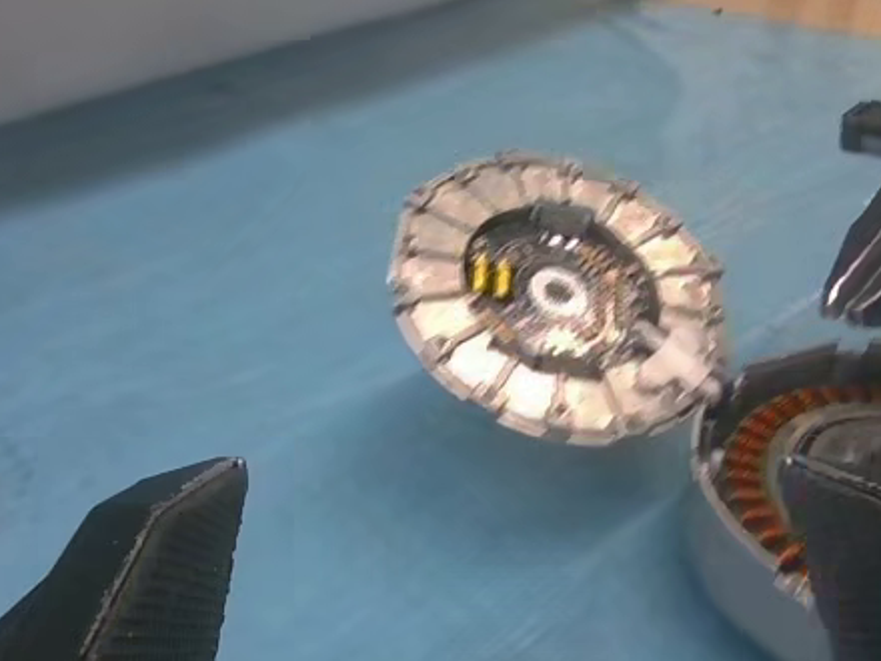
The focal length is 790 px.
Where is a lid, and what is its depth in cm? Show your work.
Position in the image: (557, 299)
Edge pixels: (390, 265), (722, 332)
Apparent span = √((722 − 390)² + (332 − 265)²) = 339 px
Physical span ≈ 8.7 cm
Distance = focal length × physical span ÷ apparent span = 790 × 8.7 ÷ 339 = 20.3 cm
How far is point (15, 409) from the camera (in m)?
0.269
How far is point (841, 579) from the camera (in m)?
0.087
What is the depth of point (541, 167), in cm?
22.3
